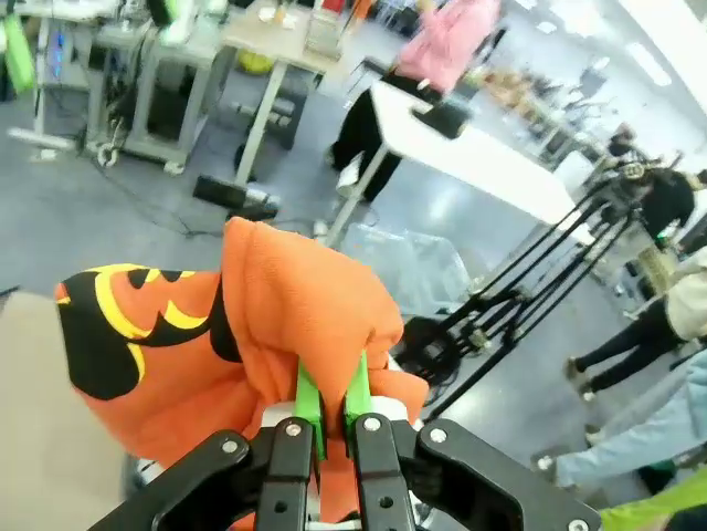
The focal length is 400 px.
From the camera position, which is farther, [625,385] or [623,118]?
[623,118]

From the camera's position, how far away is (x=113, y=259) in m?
1.489

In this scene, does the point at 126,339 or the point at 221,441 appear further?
the point at 126,339

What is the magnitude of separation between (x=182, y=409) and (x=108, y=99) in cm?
233.9

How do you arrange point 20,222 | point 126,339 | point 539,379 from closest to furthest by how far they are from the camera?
point 126,339 < point 20,222 < point 539,379

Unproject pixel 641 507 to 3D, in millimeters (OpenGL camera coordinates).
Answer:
(1463, -1169, -1414)

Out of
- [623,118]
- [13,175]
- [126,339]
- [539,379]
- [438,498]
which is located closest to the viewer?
[438,498]

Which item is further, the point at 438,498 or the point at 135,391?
the point at 135,391

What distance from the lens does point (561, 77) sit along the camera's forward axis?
5316 mm

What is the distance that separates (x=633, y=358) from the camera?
211.0 cm

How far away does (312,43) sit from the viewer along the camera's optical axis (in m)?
1.663

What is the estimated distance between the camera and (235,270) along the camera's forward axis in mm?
142

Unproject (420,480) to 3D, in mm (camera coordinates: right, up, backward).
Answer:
(18, -54, -97)

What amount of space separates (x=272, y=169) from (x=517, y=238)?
87.18 inches

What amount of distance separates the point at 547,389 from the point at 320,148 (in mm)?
2231

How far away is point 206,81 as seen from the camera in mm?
1590

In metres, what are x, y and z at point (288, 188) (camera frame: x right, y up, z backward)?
(-0.385, 0.524, -2.318)

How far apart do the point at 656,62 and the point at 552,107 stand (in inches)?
77.82

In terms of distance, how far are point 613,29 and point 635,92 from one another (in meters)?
1.032

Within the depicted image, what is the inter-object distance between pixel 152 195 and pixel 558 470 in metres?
2.456

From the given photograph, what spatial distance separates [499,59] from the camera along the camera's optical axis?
19.479 feet

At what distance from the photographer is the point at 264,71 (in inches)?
123.44

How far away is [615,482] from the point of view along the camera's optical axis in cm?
194.0
